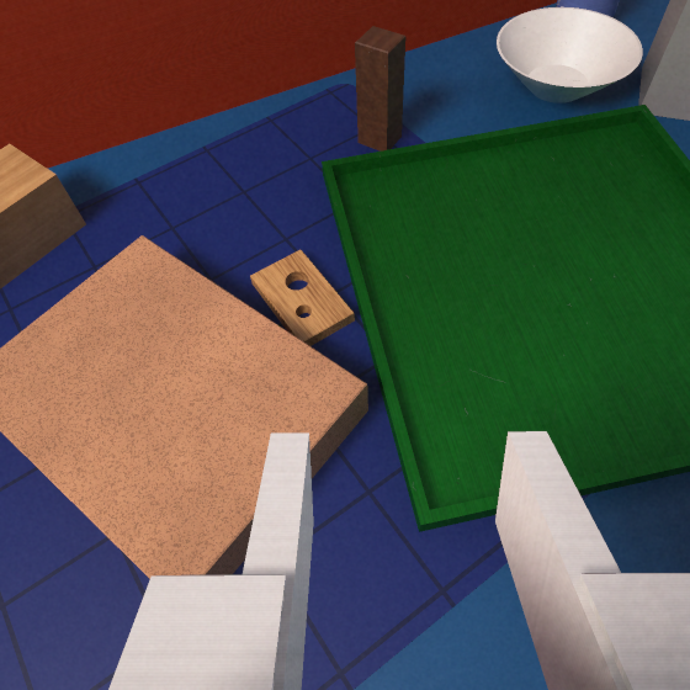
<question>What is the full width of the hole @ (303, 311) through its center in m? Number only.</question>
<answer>0.010</answer>
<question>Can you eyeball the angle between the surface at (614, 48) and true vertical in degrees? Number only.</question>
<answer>42</answer>
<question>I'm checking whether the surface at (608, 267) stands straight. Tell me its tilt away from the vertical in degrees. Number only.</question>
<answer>90</answer>
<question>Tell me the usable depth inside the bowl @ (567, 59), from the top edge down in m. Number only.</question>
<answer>0.031</answer>
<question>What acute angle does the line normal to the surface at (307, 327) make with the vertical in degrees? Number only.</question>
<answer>0</answer>
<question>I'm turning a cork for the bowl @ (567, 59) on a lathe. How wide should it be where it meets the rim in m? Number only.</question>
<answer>0.103</answer>
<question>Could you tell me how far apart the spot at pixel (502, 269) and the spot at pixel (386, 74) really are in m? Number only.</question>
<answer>0.149</answer>
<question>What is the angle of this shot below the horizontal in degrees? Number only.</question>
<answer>58</answer>
